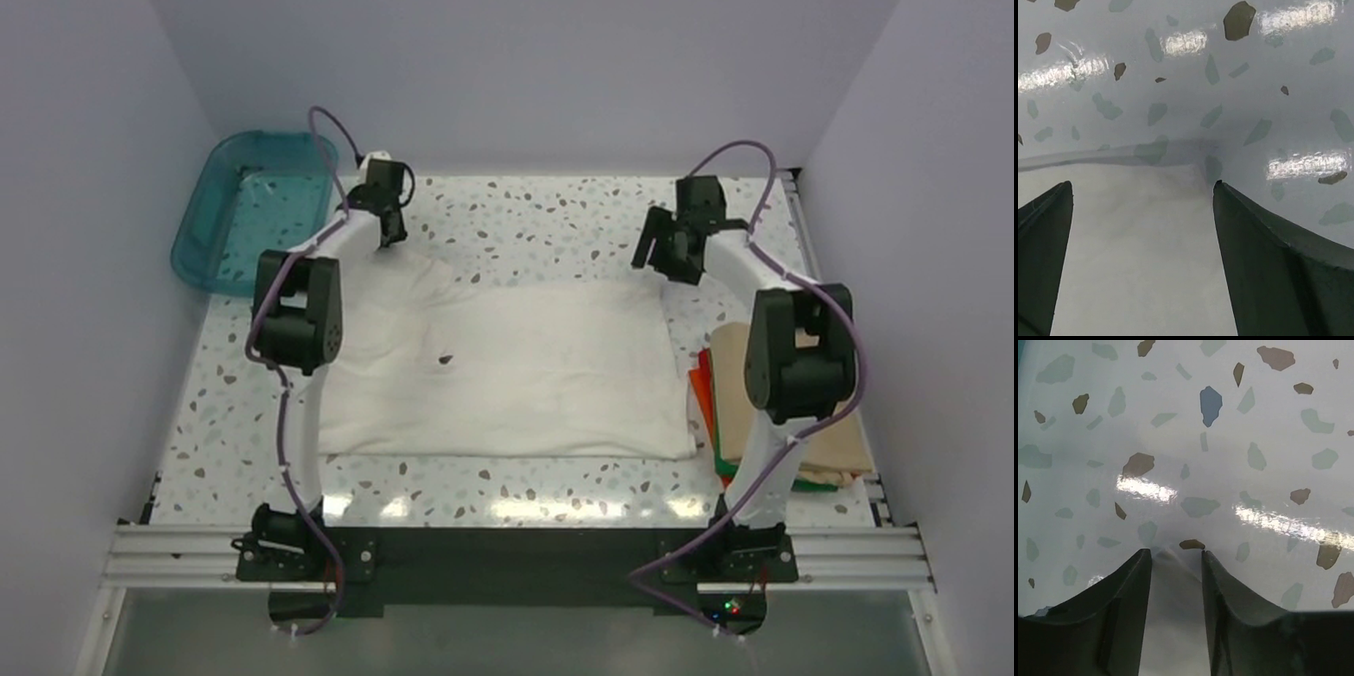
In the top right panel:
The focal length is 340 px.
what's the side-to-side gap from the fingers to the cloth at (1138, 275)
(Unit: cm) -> left by 0.3 cm
